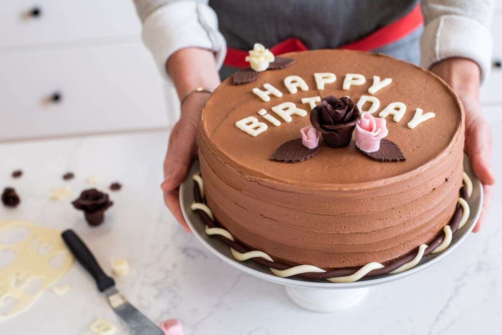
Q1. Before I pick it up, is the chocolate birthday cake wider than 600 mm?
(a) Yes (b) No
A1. (b) No

